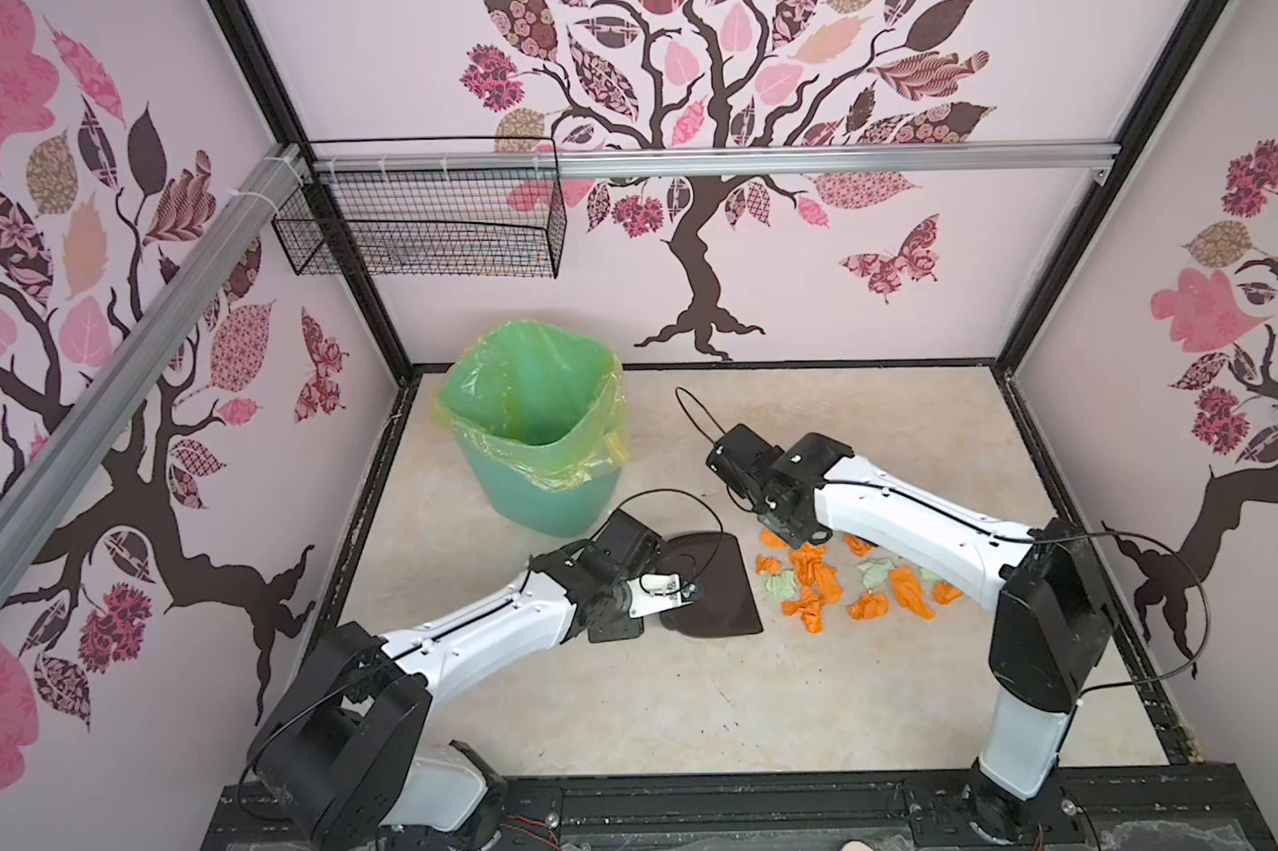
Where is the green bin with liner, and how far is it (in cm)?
(536, 412), 107.5 cm
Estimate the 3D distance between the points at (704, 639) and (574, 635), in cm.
31.8
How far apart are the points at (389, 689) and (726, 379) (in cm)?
88.3
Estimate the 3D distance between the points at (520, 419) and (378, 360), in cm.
36.7
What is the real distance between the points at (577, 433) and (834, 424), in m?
0.534
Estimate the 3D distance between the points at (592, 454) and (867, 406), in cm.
56.8
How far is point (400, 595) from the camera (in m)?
0.940
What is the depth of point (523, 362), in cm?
97.1
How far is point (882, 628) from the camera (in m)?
0.905
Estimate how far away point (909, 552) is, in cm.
55.2
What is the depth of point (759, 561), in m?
0.969
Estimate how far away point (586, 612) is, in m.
0.626
